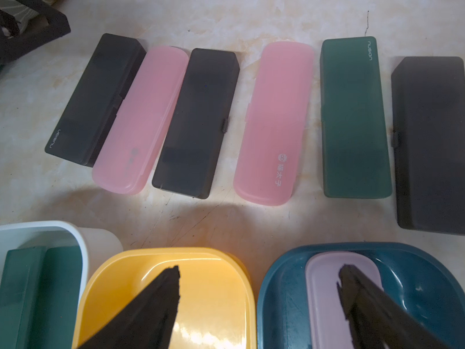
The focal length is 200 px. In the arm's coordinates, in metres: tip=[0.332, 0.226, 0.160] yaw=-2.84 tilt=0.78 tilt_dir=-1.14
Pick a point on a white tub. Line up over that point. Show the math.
White tub: at (36, 225)
Where the gripper would land: (274, 264)
Error right in the image ≈ -0.255 m
Error up in the image ≈ 0.031 m
Image right, in the arm's axes = (cos(yaw), sin(yaw)) = (cos(-2.84), sin(-2.84)) = (-0.955, -0.297)
Image up, in the arm's axes = (-sin(yaw), cos(yaw)) = (0.297, -0.955)
Move = error right × image right + error up × image up = -0.255 × (-0.955, -0.297) + 0.031 × (0.297, -0.955) = (0.253, 0.046) m
Goal = tip + move = (0.332, 0.226) + (0.253, 0.046) = (0.585, 0.272) m
Length of the move = √(0.253² + 0.046²) = 0.257 m
Lined up before the move (within 0.02 m)? 0.257 ≥ 0.02, so no
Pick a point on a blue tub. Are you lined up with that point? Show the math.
Blue tub: at (428, 286)
Where the gripper would land: (274, 264)
Error right in the image ≈ 0.140 m
Error up in the image ≈ -0.019 m
Image right, in the arm's axes = (cos(yaw), sin(yaw)) = (cos(-2.84), sin(-2.84)) = (-0.955, -0.297)
Image up, in the arm's axes = (-sin(yaw), cos(yaw)) = (0.297, -0.955)
Move = error right × image right + error up × image up = 0.140 × (-0.955, -0.297) + (-0.019) × (0.297, -0.955) = (-0.139, -0.023) m
Goal = tip + move = (0.332, 0.226) + (-0.139, -0.023) = (0.193, 0.203) m
Length of the move = √((-0.139)² + (-0.023)²) = 0.141 m
Lined up (within 0.02 m)? 0.141 ≥ 0.02, so no
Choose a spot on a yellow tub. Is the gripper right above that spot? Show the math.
Yellow tub: at (212, 290)
Where the gripper would land: (274, 264)
Error right in the image ≈ -0.078 m
Error up in the image ≈ -0.034 m
Image right, in the arm's axes = (cos(yaw), sin(yaw)) = (cos(-2.84), sin(-2.84)) = (-0.955, -0.297)
Image up, in the arm's axes = (-sin(yaw), cos(yaw)) = (0.297, -0.955)
Move = error right × image right + error up × image up = -0.078 × (-0.955, -0.297) + (-0.034) × (0.297, -0.955) = (0.064, 0.056) m
Goal = tip + move = (0.332, 0.226) + (0.064, 0.056) = (0.396, 0.282) m
Length of the move = √(0.064² + 0.056²) = 0.085 m
Lined up (within 0.02 m)? 0.085 ≥ 0.02, so no
